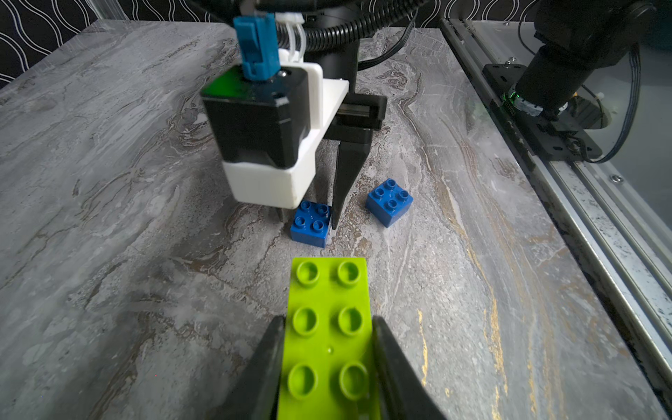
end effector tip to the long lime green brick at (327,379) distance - 20 millimetres
